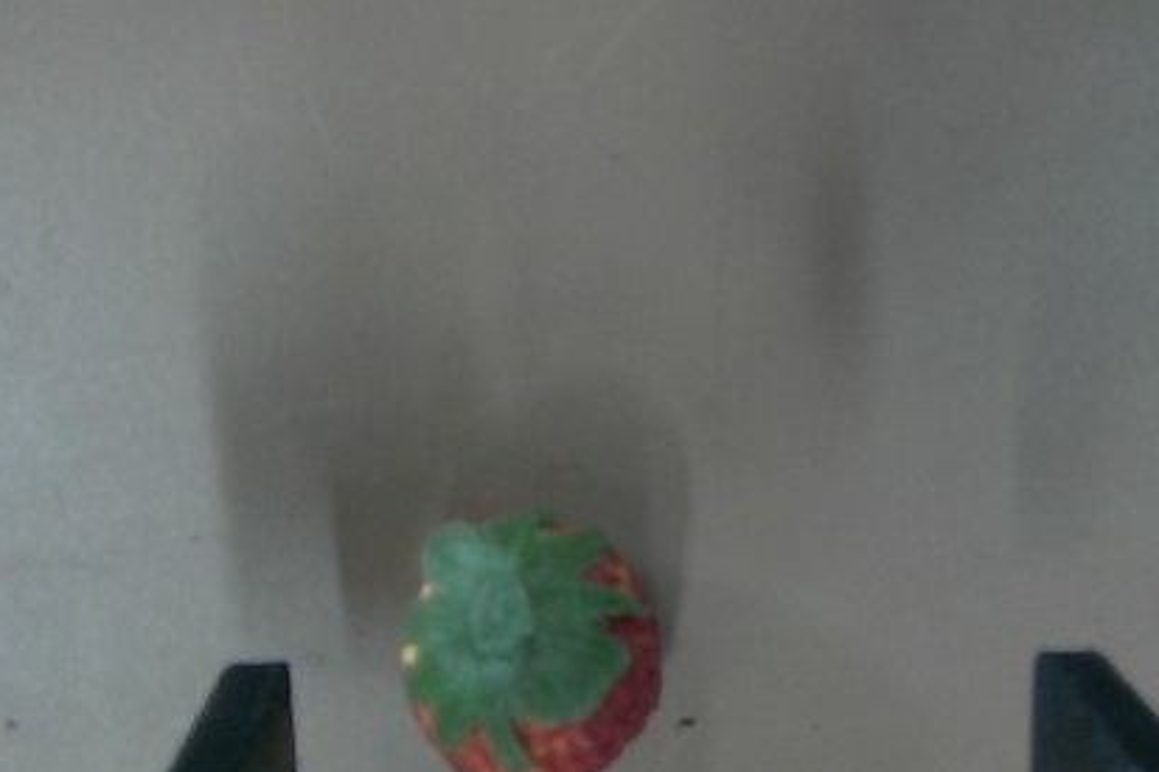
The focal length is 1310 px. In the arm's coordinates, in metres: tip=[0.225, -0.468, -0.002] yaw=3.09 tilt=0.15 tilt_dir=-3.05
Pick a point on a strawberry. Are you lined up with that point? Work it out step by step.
Strawberry: pixel (531, 655)
Where the gripper would land: (655, 695)
Gap right in the image: about -0.017 m
Gap up in the image: about 0.012 m
Image right, in the arm's axes = (cos(yaw), sin(yaw)) = (cos(3.09), sin(3.09)) = (-0.999, 0.052)
Image up, in the arm's axes = (-sin(yaw), cos(yaw)) = (-0.052, -0.999)
Move = gap right * image right + gap up * image up = -0.017 * (-0.999, 0.052) + 0.012 * (-0.052, -0.999) = (0.016, -0.013) m
Target = tip + move = (0.225, -0.468) + (0.016, -0.013) = (0.241, -0.481) m
Length of the move = sqrt(0.016^2 + (-0.013)^2) = 0.021 m
Lined up (within 0.02 m)? 0.021 >= 0.02, so no
